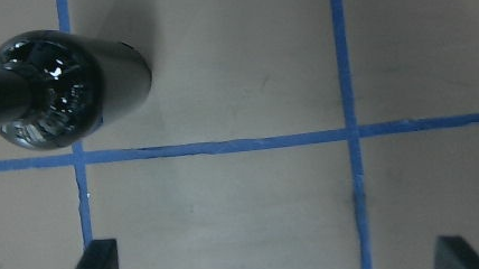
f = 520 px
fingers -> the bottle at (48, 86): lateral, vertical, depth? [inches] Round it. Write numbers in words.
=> Left by four inches, up by one inch, forward by five inches
